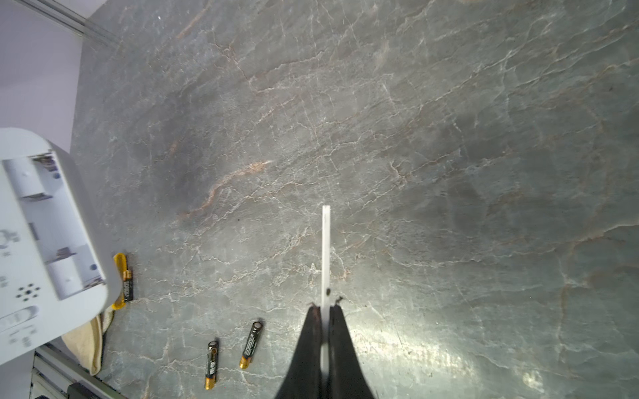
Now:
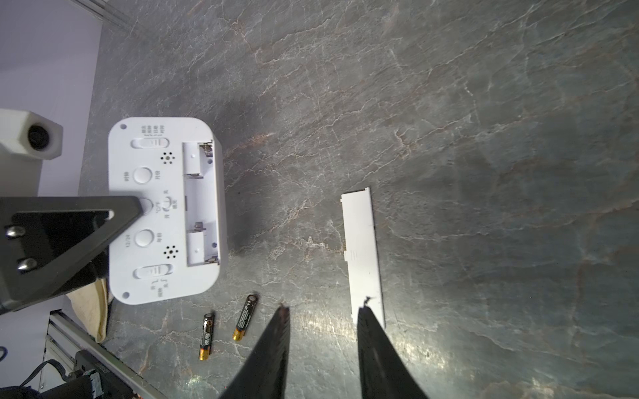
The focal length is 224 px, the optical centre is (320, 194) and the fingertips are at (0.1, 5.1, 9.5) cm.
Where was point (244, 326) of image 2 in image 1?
[250, 353]
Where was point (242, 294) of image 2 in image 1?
[247, 321]
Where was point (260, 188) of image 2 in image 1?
[260, 215]
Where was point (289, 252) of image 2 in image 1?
[293, 279]
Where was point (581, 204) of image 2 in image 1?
[561, 233]
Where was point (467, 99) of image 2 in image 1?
[456, 135]
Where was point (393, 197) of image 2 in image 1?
[391, 225]
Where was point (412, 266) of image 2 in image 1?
[413, 291]
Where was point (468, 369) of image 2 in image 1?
[469, 387]
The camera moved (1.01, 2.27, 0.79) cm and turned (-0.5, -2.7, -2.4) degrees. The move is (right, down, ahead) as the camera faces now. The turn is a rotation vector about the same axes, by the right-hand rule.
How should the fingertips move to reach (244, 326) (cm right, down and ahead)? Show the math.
Match in image 1: (250, 353)
Lens distortion: small, but non-square pixels can throw off triangulation
Depth by eye ≈ 22.3 cm
Right of the camera ≈ -7.7 cm
Down from the camera ≈ 12.3 cm
Offset = (right, down, depth) - fingertips = (-7.7, 12.3, 22.3) - (0.1, 5.1, 9.5) = (-7.8, 7.2, 12.8) cm
Between the fingers? no
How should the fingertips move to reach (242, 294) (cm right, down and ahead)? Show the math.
Match in image 1: (247, 321)
Lens distortion: small, but non-square pixels can throw off triangulation
Depth by eye ≈ 23.7 cm
Right of the camera ≈ -8.3 cm
Down from the camera ≈ 10.0 cm
Offset = (right, down, depth) - fingertips = (-8.3, 10.0, 23.7) - (0.1, 5.1, 9.5) = (-8.4, 4.9, 14.2) cm
Between the fingers? no
